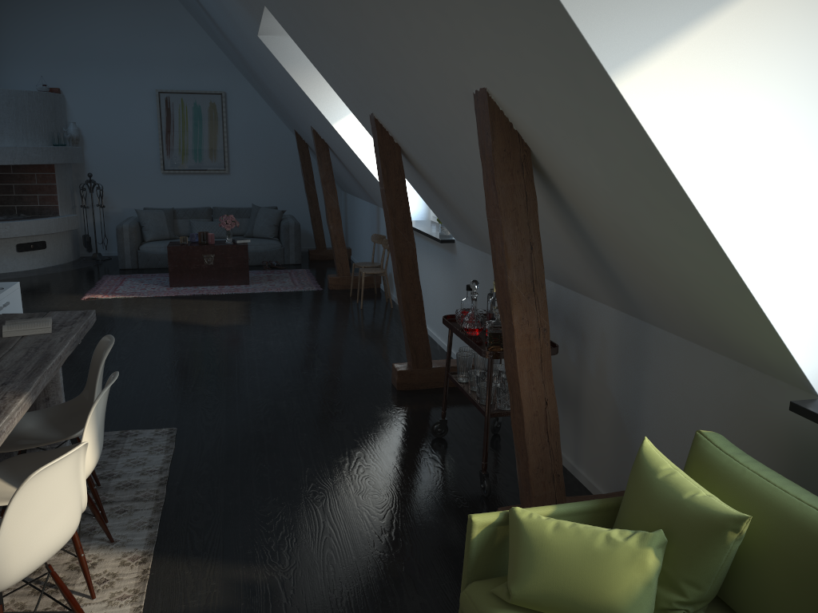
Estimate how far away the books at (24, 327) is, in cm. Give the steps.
Opposite edges: (2, 329), (52, 325)
Physical size ≈ 23.8 cm
Size in pixels = √((52 - 2)² + (329 - 325)²) = 50 px
Focal length ≈ 710 px
Depth = focal length · physical size / size in pixels = 710 · 23.8 / 50 = 338.0 cm
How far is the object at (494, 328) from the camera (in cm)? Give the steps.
Opposite edges: (494, 306), (495, 351)
Physical size ≈ 21.3 cm
Size in pixels = √((495 - 494)² + (351 - 306)²) = 45 px
Depth = focal length · physical size / size in pixels = 710 · 21.3 / 45 = 336.1 cm
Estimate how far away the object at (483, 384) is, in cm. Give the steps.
Opposite edges: (482, 370), (480, 399)
Physical size ≈ 15.0 cm
Size in pixels = √((482 - 480)² + (399 - 370)²) = 29 px
Depth = focal length · physical size / size in pixels = 710 · 15.0 / 29 = 367.2 cm
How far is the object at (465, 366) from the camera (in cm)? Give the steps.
Opposite edges: (464, 348), (464, 383)
Physical size ≈ 19.4 cm
Size in pixels = 383 - 348 = 35 px
Depth = focal length · physical size / size in pixels = 710 · 19.4 / 35 = 393.5 cm
